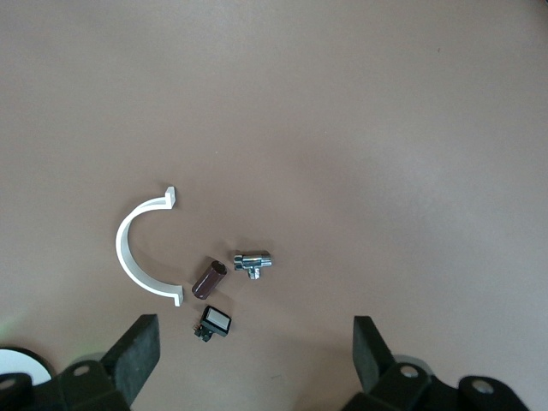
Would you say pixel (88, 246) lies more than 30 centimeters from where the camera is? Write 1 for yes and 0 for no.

1

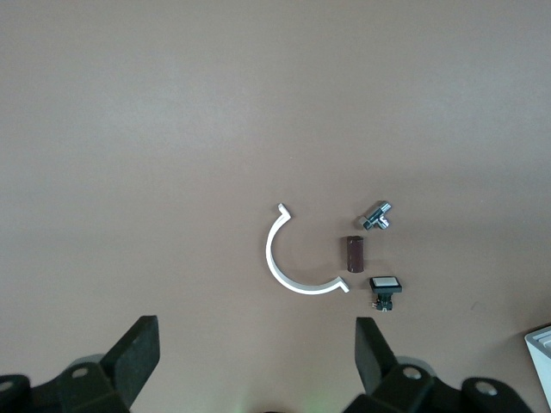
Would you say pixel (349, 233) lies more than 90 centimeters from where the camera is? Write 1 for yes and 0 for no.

0

